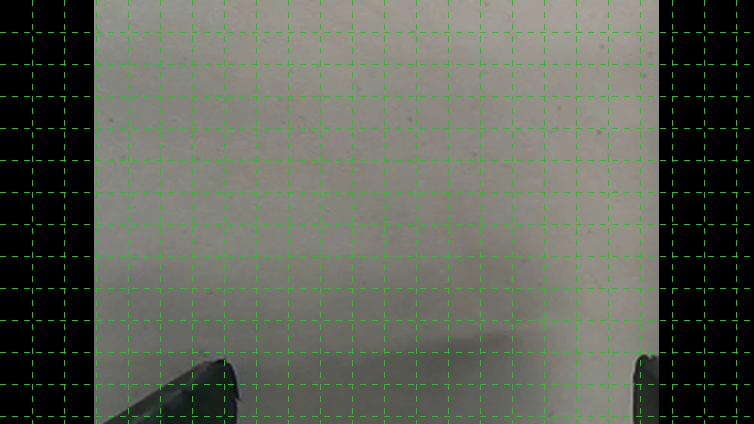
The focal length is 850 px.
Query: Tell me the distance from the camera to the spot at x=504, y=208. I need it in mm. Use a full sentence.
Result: Relative to the camera, the spot at x=504, y=208 sits at a depth of 167 mm.
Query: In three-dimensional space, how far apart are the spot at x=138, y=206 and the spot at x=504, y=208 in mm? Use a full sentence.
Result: The estimated distance from the spot at x=504, y=208 to the spot at x=138, y=206 is 68 mm.
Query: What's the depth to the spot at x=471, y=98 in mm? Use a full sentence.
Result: In camera coordinates, the spot at x=471, y=98 has a depth of 162 mm.
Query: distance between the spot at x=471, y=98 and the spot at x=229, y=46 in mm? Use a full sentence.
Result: The distance separating the spot at x=471, y=98 and the spot at x=229, y=46 is roughly 45 mm.
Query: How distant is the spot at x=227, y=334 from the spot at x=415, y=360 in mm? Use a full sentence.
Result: The spot at x=415, y=360 and the spot at x=227, y=334 are 37 mm apart.
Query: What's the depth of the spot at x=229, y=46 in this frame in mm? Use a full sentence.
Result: The camera sees the spot at x=229, y=46 at a depth of 152 mm.
